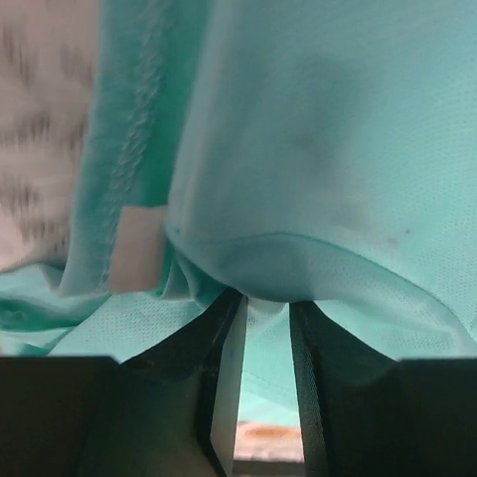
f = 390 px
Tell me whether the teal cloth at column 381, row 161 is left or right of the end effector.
right
